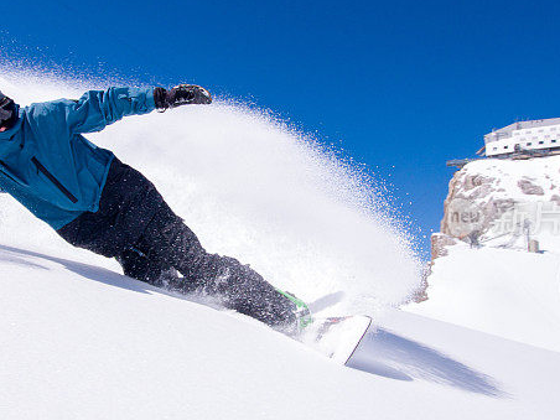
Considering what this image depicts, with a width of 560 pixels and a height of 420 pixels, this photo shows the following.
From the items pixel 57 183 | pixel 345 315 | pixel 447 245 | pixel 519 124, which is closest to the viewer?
pixel 57 183

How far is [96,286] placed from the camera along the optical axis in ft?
6.07

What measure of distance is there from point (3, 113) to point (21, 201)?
0.62 metres

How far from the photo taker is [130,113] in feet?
7.37

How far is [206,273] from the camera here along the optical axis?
2.55 meters

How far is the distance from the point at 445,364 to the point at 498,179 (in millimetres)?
32320

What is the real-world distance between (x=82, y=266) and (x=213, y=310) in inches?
36.6

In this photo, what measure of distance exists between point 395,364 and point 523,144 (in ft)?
209

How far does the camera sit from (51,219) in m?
2.40

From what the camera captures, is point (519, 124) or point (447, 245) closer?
point (447, 245)

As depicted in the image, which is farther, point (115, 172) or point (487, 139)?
point (487, 139)

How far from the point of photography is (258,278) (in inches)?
99.4

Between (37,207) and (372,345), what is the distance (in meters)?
2.21

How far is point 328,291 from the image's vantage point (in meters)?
3.37

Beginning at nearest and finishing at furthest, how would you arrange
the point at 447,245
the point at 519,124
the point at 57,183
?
the point at 57,183 < the point at 447,245 < the point at 519,124

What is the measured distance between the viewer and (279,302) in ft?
7.98

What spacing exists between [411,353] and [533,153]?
49872mm

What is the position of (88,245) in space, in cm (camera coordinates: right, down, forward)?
(-126, 24, 256)

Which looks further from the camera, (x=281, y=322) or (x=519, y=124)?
(x=519, y=124)

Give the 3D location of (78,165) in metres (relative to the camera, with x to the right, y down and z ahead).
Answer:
(-1.18, -0.26, 2.27)

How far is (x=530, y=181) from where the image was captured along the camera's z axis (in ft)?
101

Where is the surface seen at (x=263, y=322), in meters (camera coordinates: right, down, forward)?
(-0.11, 0.66, 2.41)

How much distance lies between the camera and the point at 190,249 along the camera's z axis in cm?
255
